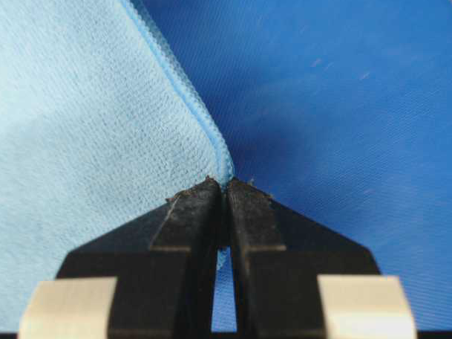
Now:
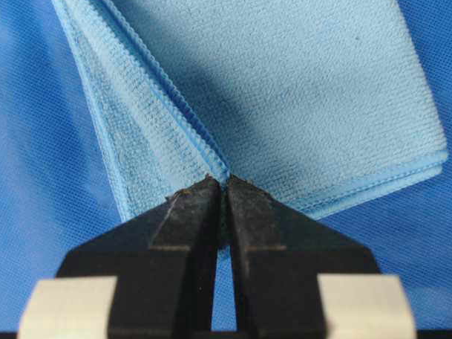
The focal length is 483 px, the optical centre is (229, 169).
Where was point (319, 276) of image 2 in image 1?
on the gripper
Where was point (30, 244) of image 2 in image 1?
out of view
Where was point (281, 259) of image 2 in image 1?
on the gripper
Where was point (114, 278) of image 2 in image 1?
on the gripper
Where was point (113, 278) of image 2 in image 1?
on the gripper
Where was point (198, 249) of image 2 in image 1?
on the gripper
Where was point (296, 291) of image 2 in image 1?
on the gripper
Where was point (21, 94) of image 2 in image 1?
out of view
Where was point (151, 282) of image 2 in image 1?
on the gripper
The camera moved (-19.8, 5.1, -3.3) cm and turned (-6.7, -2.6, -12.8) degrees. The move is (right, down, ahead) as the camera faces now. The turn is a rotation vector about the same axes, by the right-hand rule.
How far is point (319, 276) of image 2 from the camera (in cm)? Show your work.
Match in image 1: it moves with the camera, so can't triangulate
Estimated depth ≈ 7.9 cm
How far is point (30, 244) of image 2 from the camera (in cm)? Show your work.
Match in image 1: out of view, so can't triangulate
Estimated depth ≈ 20.2 cm
